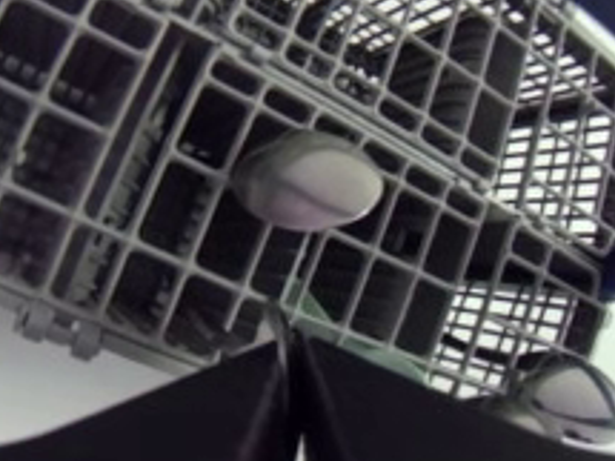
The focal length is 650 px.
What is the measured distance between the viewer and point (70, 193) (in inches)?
5.26

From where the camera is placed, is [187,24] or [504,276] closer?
[187,24]

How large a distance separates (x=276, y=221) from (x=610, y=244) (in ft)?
0.421

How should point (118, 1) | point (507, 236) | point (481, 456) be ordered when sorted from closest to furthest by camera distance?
point (481, 456) → point (118, 1) → point (507, 236)

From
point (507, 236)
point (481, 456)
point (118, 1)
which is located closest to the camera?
point (481, 456)

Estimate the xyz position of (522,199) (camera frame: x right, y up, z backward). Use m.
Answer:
(0.064, 0.009, -0.186)

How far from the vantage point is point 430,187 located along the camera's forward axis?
0.173 m

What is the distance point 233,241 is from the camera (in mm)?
151

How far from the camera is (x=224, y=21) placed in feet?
0.475

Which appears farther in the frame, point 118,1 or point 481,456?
point 118,1

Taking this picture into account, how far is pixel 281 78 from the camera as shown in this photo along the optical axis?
0.498ft

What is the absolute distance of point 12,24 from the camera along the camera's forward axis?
135 millimetres

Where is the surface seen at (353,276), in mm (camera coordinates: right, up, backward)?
(12, -12, -165)

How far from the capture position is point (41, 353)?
0.786ft

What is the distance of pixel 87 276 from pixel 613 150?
6.84 inches

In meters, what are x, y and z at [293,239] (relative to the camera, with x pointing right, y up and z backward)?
(-0.003, -0.002, -0.156)

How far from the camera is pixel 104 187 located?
137mm

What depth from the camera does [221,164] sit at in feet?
0.485

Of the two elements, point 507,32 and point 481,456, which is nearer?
point 481,456

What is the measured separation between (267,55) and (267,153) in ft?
0.084

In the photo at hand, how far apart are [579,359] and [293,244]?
9.9 centimetres

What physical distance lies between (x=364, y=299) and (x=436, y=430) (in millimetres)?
107

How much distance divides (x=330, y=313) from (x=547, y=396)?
0.236 feet
